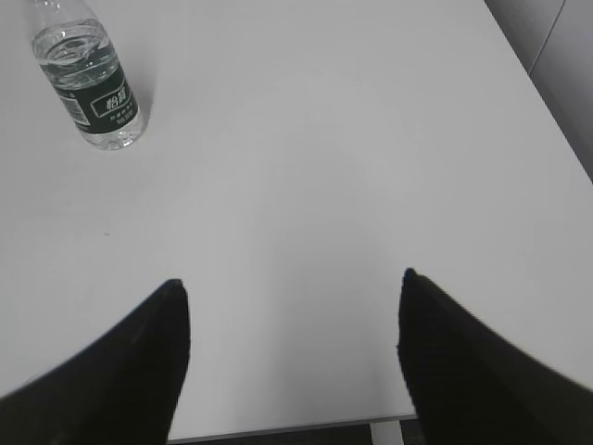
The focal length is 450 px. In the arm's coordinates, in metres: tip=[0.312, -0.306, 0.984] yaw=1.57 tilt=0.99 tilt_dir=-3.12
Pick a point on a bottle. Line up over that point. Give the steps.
Bottle: pixel (75, 53)
Where the gripper would land: (298, 418)
Error right in the picture ~ -0.172 m
Error up in the picture ~ 0.256 m
Picture right, in the arm's axes = (cos(yaw), sin(yaw)) = (cos(1.57), sin(1.57)) = (0.001, 1.000)
Picture up, in the arm's axes = (-sin(yaw), cos(yaw)) = (-1.000, 0.001)
Move = error right * picture right + error up * picture up = -0.172 * (0.001, 1.000) + 0.256 * (-1.000, 0.001) = (-0.256, -0.172) m
Target = tip + move = (0.312, -0.306) + (-0.256, -0.172) = (0.056, -0.478) m
Length of the move = sqrt((-0.256)**2 + (-0.172)**2) = 0.308 m
Lined up already (within 0.02 m)? 0.308 >= 0.02, so no
